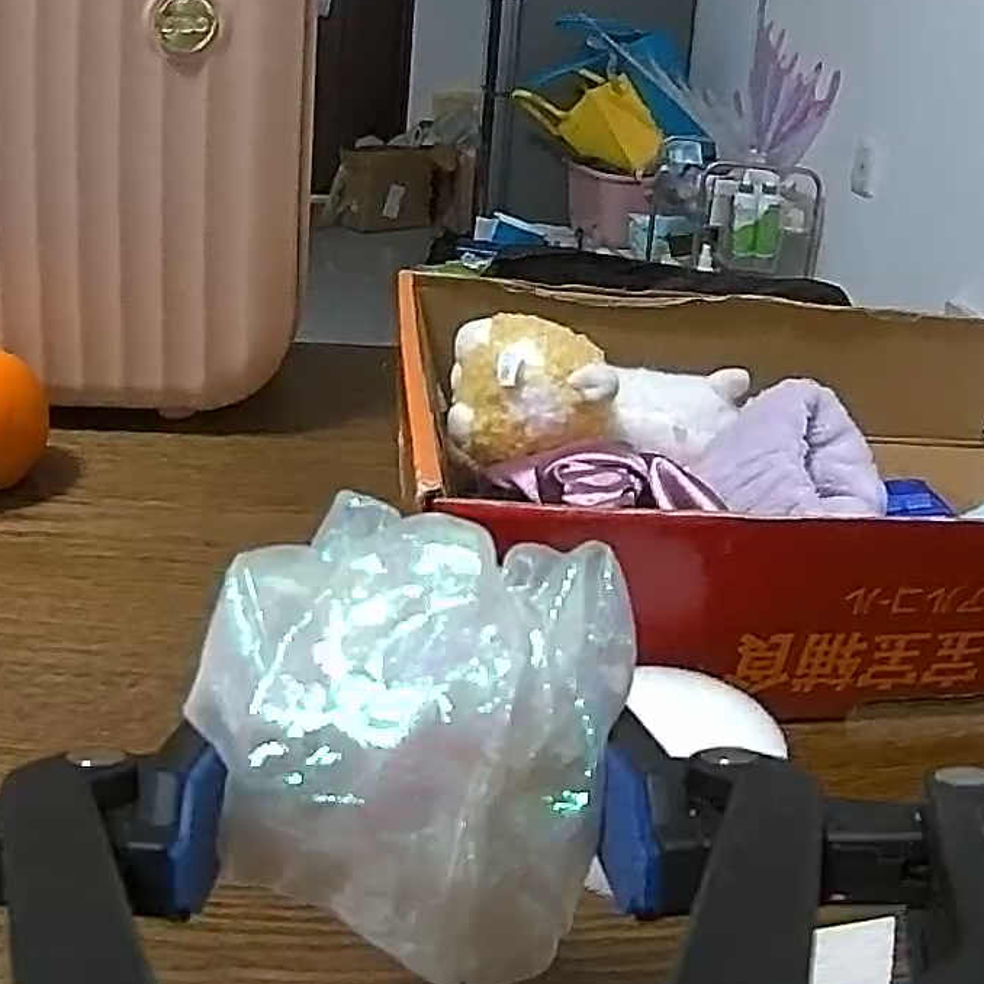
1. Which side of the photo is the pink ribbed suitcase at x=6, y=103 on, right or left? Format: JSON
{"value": "left"}
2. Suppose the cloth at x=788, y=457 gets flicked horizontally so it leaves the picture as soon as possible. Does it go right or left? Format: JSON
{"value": "right"}
